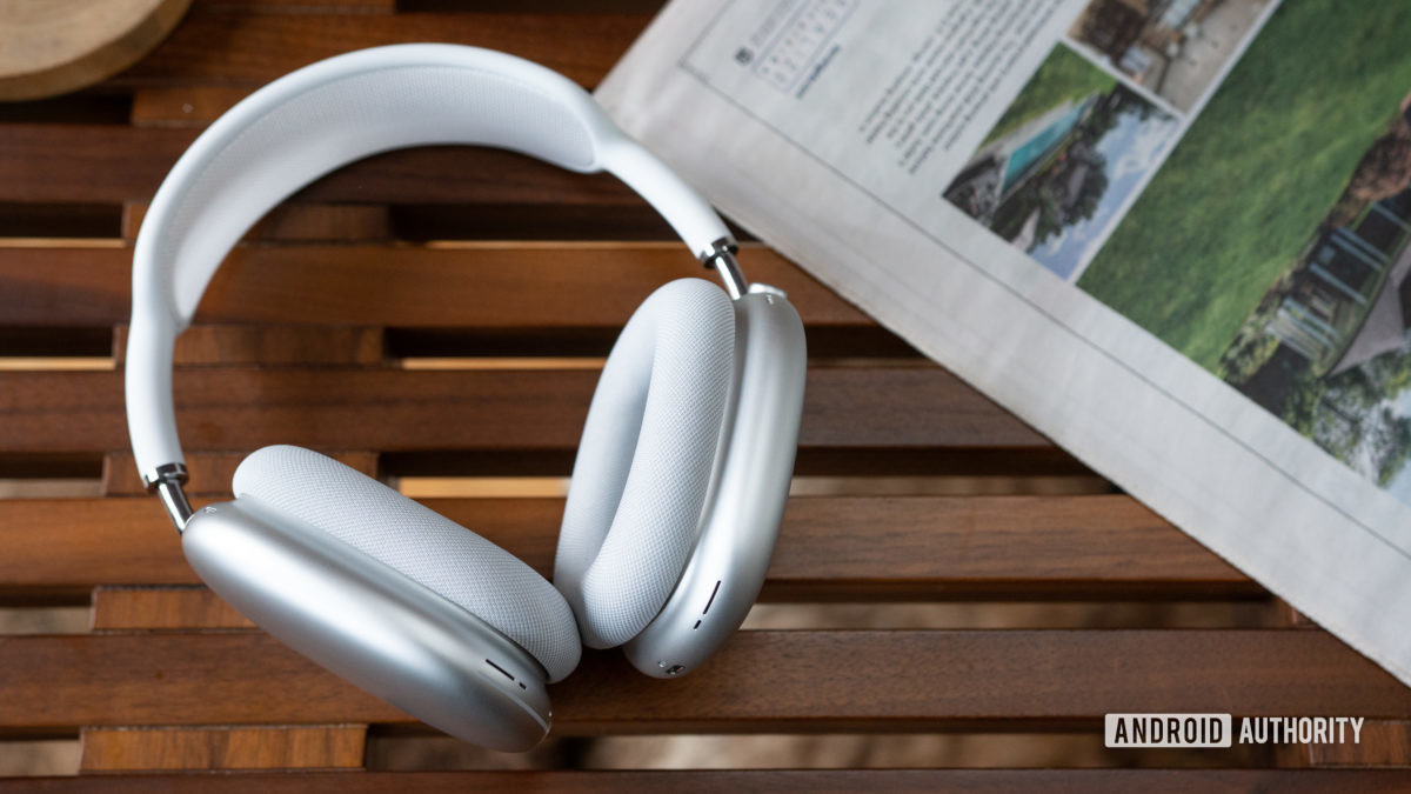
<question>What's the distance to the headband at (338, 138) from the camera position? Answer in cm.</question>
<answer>Estimated at 42 centimetres.</answer>
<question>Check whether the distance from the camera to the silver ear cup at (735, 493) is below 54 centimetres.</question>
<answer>yes</answer>
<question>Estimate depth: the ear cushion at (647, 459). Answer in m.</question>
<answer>It's about 0.32 metres away.</answer>
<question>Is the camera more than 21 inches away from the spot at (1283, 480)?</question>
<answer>no</answer>
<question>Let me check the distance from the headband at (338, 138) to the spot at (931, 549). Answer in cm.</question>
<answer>Approximately 22 centimetres.</answer>
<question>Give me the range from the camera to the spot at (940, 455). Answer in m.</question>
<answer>About 0.43 metres from the camera.</answer>
